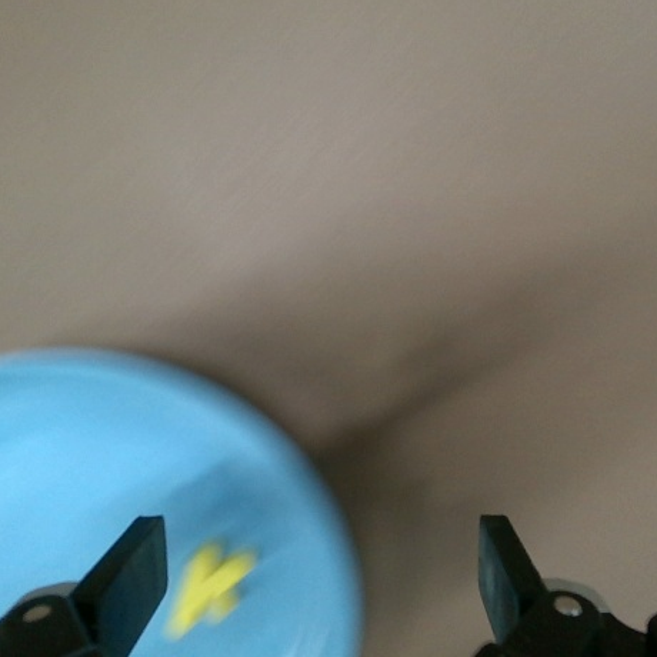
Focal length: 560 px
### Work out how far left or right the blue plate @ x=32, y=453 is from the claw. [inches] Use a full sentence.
The left/right gap between the gripper fingers and the blue plate @ x=32, y=453 measures 4.3 inches to the left.

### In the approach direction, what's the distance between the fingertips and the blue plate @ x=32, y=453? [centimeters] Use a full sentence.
In the gripper's forward direction, the gap from the tips to the blue plate @ x=32, y=453 measures 3.7 centimeters.

